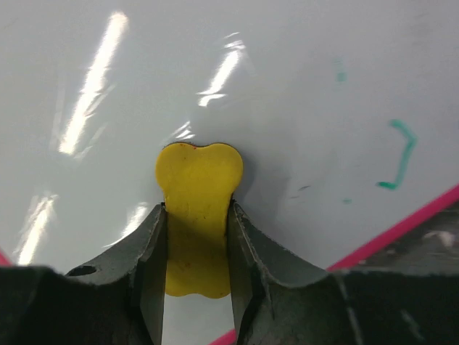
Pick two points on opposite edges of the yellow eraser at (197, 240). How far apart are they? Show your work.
Physical size ≈ 6.6 cm
Edge pixels: (196, 292), (199, 147)
Size in pixels = √((199 − 196)² + (292 − 147)²) = 145 px
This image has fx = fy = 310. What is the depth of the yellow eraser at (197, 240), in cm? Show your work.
Depth = focal length × physical size / size in pixels = 310 × 6.6 / 145 = 14.1 cm
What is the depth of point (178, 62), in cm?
14.5
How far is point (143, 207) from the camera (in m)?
0.16
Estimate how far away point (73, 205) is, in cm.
15.8
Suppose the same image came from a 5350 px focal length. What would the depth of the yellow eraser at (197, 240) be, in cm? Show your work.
Depth = focal length × physical size / size in pixels = 5350 × 6.6 / 145 = 243.5 cm
